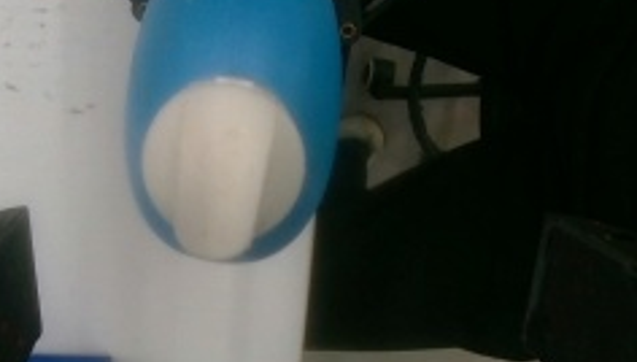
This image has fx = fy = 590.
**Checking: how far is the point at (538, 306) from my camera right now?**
In camera coordinates, the point at (538, 306) has a depth of 10.3 centimetres.

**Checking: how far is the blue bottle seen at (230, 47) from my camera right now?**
In camera coordinates, the blue bottle seen at (230, 47) has a depth of 13.1 centimetres.

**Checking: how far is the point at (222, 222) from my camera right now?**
In camera coordinates, the point at (222, 222) has a depth of 12.6 centimetres.

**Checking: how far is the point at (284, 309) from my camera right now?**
In camera coordinates, the point at (284, 309) has a depth of 45.9 centimetres.

